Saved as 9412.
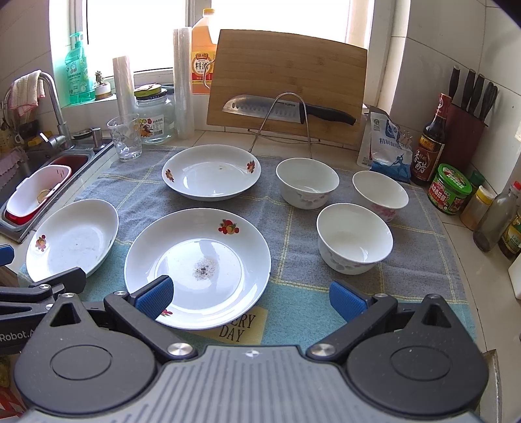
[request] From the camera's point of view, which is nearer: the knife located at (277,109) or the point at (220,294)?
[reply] Comparing the knife located at (277,109) and the point at (220,294), the smaller distance from the camera belongs to the point at (220,294).
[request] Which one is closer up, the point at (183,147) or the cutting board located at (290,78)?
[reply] Of the point at (183,147) and the cutting board located at (290,78), the camera is closer to the cutting board located at (290,78).
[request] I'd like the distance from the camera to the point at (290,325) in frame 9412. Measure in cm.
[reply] The distance between the lens and the point at (290,325) in frame 9412 is 25.9 cm.
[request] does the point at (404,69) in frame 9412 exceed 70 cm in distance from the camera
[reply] no
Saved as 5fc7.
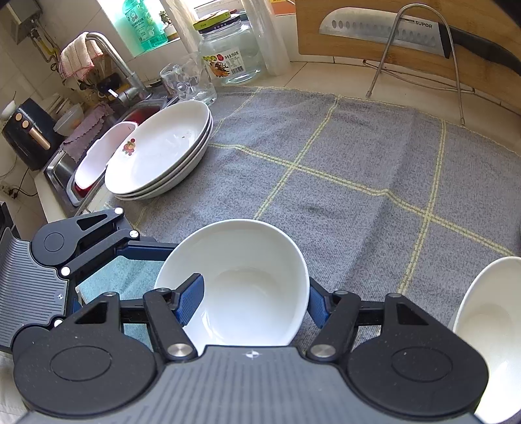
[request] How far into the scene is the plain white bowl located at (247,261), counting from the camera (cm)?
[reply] In this image, the depth of the plain white bowl located at (247,261) is roughly 16.2 cm.
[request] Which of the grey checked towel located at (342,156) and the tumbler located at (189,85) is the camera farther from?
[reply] Between the tumbler located at (189,85) and the grey checked towel located at (342,156), the one that lies farther from the camera is the tumbler.
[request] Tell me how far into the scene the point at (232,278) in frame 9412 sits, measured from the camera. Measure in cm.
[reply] The point at (232,278) in frame 9412 sits 29.4 cm from the camera.
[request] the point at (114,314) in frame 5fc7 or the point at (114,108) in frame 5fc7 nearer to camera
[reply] Of the point at (114,314) in frame 5fc7 and the point at (114,108) in frame 5fc7, the one in front from the camera's view is the point at (114,314) in frame 5fc7.
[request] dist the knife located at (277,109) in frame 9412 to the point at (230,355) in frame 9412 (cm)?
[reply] Straight-line distance, the knife located at (277,109) in frame 9412 to the point at (230,355) in frame 9412: 52.4 cm.
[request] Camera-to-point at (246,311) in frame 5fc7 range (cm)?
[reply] Seen from the camera, the point at (246,311) in frame 5fc7 lies at a depth of 15.2 cm.
